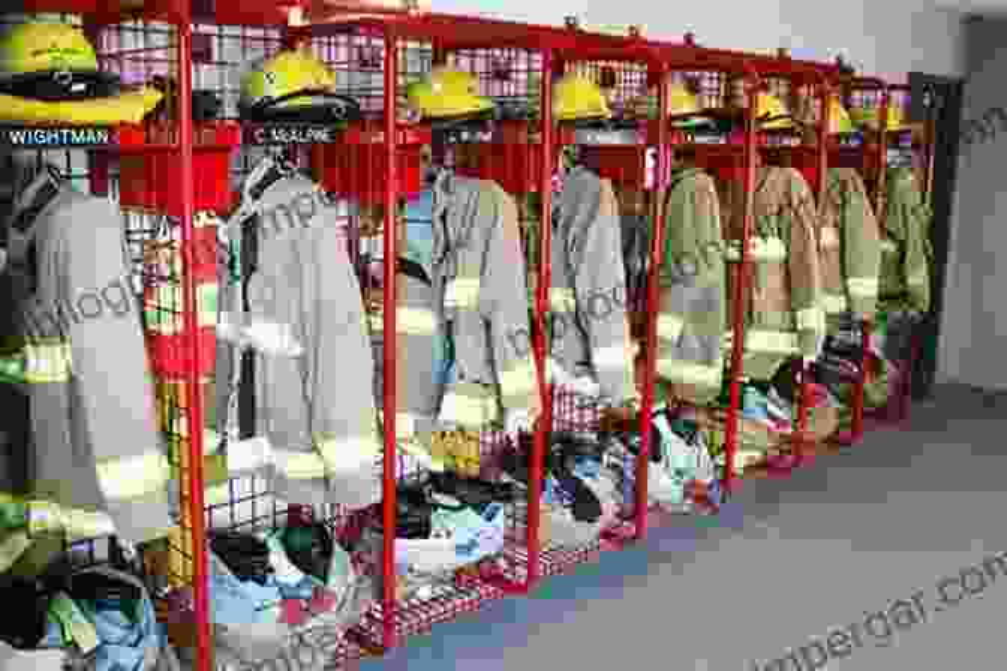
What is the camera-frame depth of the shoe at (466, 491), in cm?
380.1
